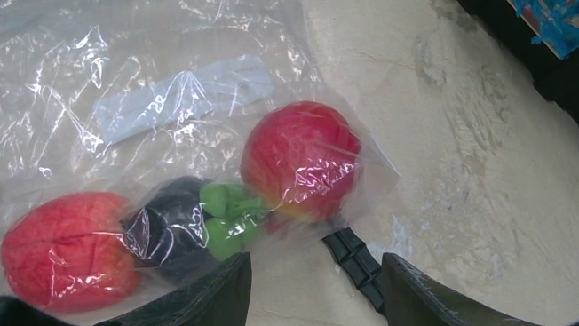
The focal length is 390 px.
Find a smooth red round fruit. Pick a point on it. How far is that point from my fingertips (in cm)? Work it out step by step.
Where the fingertips would meet: pixel (316, 258), depth: about 14.6 cm
Smooth red round fruit: pixel (67, 260), depth: about 18.6 cm
Forward = object depth - fingertip depth = 18.6 - 14.6 = 4.0 cm
Right of the fingertips: about -12.1 cm
Down from the fingertips: about 1.2 cm
Distance = sqrt(forward^2 + right^2 + down^2) = sqrt(4.0^2 + (-12.1)^2 + 1.2^2) = 12.8 cm
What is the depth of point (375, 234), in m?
0.28
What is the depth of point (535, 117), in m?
0.33
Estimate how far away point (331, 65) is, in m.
0.30
